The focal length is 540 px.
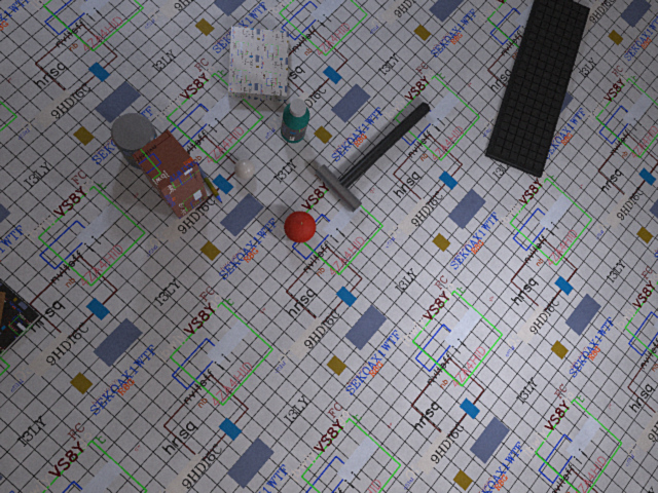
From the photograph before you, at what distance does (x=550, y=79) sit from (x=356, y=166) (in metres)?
0.494

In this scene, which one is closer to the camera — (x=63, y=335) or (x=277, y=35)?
(x=63, y=335)

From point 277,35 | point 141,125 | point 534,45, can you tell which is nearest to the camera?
point 141,125

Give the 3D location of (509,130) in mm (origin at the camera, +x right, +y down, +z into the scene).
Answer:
(387, -248, 1149)

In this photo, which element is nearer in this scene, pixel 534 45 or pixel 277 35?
pixel 277 35

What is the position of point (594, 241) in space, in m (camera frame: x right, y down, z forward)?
(0.574, -0.010, 1.156)

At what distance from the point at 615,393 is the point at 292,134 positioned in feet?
2.786

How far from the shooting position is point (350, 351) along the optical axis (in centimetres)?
104.4

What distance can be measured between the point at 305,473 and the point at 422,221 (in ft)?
1.780

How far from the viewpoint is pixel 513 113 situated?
116.0 centimetres

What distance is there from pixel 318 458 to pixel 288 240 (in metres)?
0.418

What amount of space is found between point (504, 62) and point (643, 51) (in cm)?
35.0

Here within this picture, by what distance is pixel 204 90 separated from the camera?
108.3cm

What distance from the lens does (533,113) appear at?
1.164 meters

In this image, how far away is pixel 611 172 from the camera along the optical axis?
3.899 feet

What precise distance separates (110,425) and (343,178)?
2.079 ft

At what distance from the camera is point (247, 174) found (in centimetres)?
103.6

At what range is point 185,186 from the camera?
89.1 cm

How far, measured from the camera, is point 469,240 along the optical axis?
1115 mm

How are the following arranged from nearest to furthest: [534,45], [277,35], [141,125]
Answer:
1. [141,125]
2. [277,35]
3. [534,45]

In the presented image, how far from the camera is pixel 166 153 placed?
833 mm

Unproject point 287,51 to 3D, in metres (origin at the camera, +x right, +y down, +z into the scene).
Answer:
(-0.085, -0.398, 1.093)
